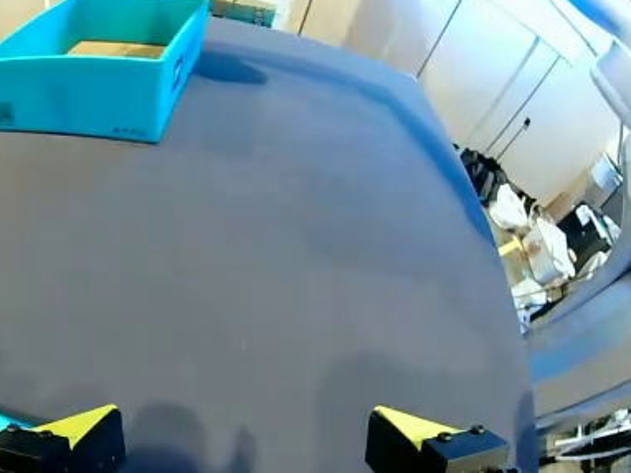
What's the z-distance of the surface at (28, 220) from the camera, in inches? 12.5 inches
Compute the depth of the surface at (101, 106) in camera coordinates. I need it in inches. 15.6 inches
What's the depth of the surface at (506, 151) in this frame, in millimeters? 2406 millimeters
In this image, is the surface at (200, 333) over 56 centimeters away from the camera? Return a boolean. false
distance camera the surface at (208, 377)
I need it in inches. 12.0 inches
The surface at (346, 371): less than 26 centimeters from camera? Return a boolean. false
